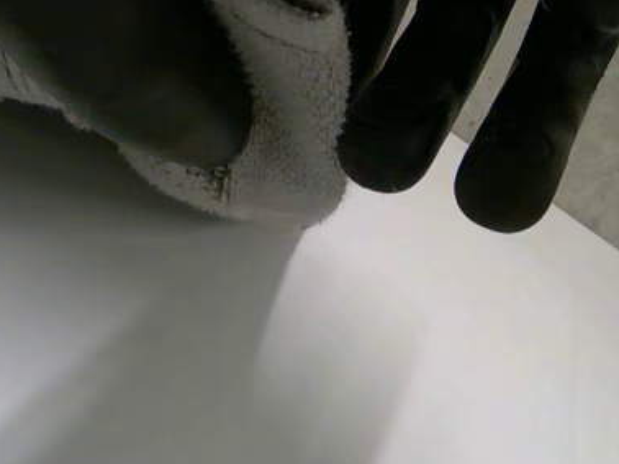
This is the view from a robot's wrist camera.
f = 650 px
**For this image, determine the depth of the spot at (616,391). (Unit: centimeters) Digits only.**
37.2

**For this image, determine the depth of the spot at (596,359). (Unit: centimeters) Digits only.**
39.0

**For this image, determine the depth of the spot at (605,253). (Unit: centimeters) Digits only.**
57.7

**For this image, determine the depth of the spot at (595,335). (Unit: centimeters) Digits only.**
42.0

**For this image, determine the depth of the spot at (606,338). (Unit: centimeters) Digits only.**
42.5

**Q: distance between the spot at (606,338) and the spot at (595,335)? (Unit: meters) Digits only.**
0.012

